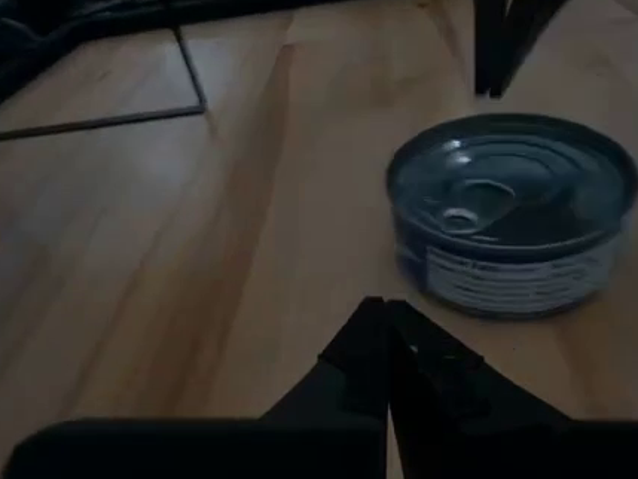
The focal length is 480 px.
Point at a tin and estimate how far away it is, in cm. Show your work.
Position in the image: (513, 214)
Edge pixels: (393, 215), (629, 215)
Apparent size = 629 − 393 = 236 px
True size ≈ 7.2 cm
Distance from the camera = focal length × true size ÷ apparent size = 480 × 7.2 ÷ 236 = 14.6 cm
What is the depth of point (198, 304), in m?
0.189
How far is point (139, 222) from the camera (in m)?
0.238
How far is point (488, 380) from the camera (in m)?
0.069
